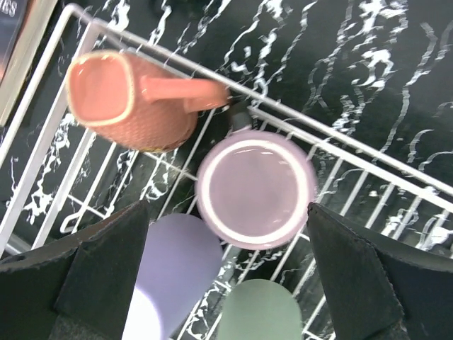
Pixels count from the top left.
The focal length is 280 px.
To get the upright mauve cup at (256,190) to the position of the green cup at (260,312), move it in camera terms 0.7 cm to the right, 10.1 cm down and 3.5 cm forward.
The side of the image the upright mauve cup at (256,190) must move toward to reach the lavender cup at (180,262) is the left.
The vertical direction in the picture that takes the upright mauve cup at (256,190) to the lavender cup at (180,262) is down.
